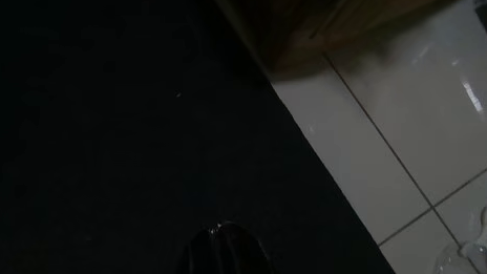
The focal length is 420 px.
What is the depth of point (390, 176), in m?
0.696
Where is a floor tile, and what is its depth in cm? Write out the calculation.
Position in the image: (367, 172)
Edges: (299, 69), (403, 225)
Span in the image = sqrt((403 - 299)**2 + (225 - 69)**2) = 187 px
Real span ~ 30.7 cm
Depth = focal length * real span / span in the image = 420 * 30.7 / 187 = 69.0 cm
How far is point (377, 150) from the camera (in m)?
0.701
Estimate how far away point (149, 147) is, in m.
0.666
